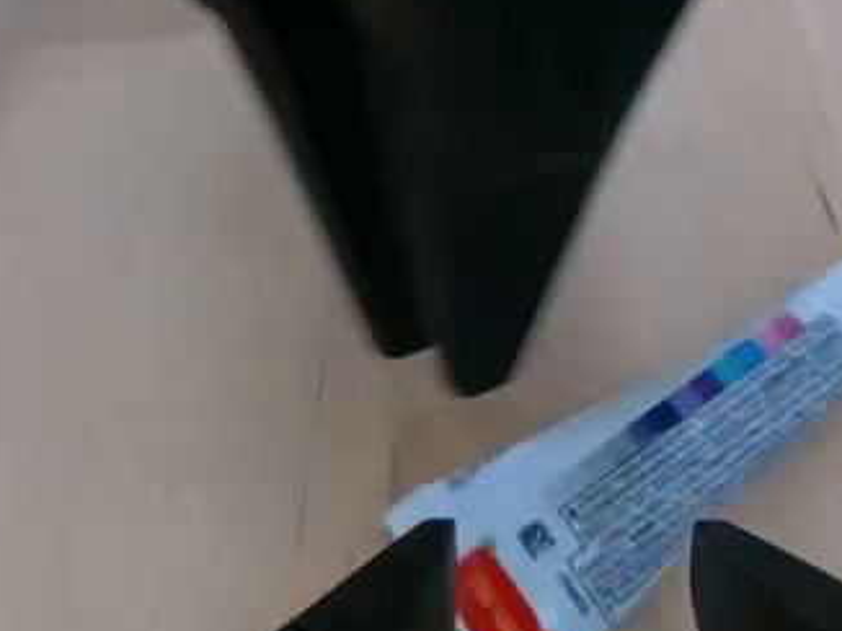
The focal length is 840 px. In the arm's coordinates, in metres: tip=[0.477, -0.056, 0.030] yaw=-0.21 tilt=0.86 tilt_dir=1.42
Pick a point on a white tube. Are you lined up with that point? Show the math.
White tube: at (667, 464)
Spot straight below the gripper: (579, 609)
Gap right in the image ≈ 0.015 m
Gap up in the image ≈ 0.023 m
Image right, in the arm's axes = (cos(yaw), sin(yaw)) = (cos(-0.21), sin(-0.21)) = (0.978, -0.208)
Image up, in the arm's axes = (-sin(yaw), cos(yaw)) = (0.208, 0.978)
Move = gap right * image right + gap up * image up = 0.015 * (0.978, -0.208) + 0.023 * (0.208, 0.978) = (0.019, 0.019) m
New position = tip + move = (0.477, -0.056) + (0.019, 0.019) = (0.496, -0.037) m
Distance to move = sqrt(0.019^2 + 0.019^2) = 0.027 m
Lined up (within 0.02 m)? 0.027 >= 0.02, so no
